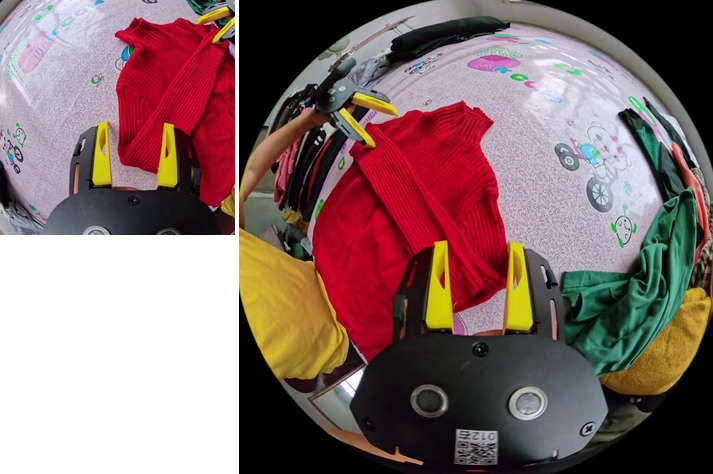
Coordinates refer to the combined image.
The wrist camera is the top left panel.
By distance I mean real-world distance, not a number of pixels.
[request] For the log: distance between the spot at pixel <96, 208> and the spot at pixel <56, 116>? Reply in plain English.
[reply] approx 0.156 metres
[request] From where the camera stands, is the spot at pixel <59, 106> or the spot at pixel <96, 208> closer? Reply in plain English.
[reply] The spot at pixel <96, 208> is nearer the lens.
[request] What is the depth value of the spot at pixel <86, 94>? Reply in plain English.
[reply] 0.148 metres, roughly.
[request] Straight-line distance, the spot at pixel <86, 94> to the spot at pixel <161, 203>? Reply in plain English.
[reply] They're about 0.153 metres apart.
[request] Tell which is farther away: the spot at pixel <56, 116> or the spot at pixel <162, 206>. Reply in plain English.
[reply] The spot at pixel <56, 116> sits farther back.
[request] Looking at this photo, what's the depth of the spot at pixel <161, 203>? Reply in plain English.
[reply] 0.039 metres or so.
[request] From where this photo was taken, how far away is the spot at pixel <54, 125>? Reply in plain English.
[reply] 0.158 metres from the camera.
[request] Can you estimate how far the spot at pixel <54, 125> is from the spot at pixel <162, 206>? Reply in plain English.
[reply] Approximately 0.185 metres.
